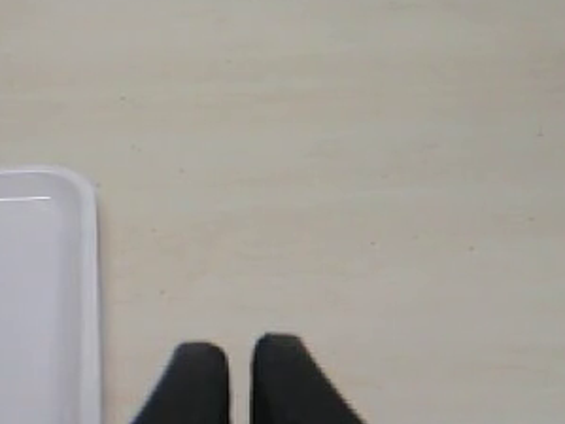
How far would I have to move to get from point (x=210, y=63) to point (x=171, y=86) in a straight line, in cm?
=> approx. 4.1 cm
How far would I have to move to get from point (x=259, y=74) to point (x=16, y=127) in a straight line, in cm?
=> approx. 15.9 cm
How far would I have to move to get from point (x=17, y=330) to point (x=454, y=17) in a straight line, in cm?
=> approx. 41.0 cm
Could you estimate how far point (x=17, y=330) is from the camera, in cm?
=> approx. 39.9 cm
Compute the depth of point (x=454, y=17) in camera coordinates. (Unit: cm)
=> approx. 67.5 cm
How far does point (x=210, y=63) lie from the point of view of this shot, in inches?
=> approx. 23.8 in
